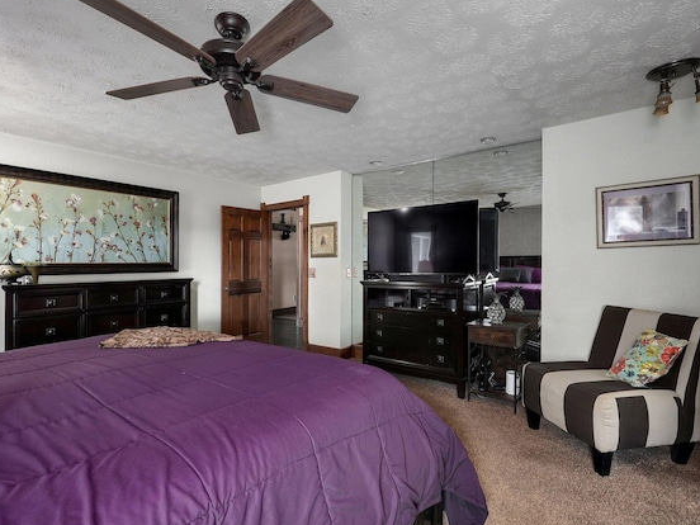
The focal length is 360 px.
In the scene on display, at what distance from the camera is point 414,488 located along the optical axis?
4.57 ft

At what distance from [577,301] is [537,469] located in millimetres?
1525

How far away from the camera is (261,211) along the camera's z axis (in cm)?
543

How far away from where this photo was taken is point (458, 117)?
294cm

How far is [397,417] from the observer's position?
146 cm

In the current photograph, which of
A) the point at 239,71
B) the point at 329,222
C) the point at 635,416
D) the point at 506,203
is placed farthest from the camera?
the point at 329,222

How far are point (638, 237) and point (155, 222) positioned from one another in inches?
187

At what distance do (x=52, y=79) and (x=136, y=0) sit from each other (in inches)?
45.7

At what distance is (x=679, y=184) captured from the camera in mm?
2734

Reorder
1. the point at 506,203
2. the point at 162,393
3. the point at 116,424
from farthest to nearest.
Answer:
the point at 506,203 > the point at 162,393 > the point at 116,424

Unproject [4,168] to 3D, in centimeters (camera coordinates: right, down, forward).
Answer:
(-312, -85, 315)

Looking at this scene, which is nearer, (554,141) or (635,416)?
(635,416)

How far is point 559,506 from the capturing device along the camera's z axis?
6.18ft

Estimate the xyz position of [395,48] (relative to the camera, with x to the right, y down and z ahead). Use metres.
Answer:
(0.24, -1.18, 2.00)

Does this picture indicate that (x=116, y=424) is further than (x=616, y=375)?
No

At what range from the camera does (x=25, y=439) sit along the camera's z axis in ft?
3.15

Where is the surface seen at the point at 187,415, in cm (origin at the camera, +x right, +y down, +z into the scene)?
(-51, 48, 112)

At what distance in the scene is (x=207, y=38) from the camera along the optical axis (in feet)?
6.23

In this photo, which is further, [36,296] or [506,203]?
[506,203]

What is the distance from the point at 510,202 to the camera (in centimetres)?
377

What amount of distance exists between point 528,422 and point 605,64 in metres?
2.48

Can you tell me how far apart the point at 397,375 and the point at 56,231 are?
3802 millimetres

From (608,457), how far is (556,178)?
2162mm
